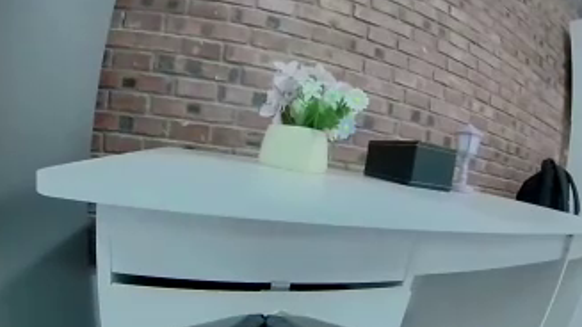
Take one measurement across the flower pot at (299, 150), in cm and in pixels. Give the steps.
True size ≈ 11.4 cm
Opposite edges: (263, 142), (326, 154)
Size in pixels = √((326 − 263)² + (154 − 142)²) = 64 px
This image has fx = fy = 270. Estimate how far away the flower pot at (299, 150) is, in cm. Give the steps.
Depth = focal length × true size / size in pixels = 270 × 11.4 / 64 = 48.1 cm
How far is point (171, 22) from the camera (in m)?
0.661
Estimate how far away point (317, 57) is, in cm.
77.0
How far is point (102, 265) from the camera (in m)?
0.205
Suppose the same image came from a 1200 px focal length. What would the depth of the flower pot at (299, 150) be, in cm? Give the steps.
Depth = focal length × true size / size in pixels = 1200 × 11.4 / 64 = 213.8 cm
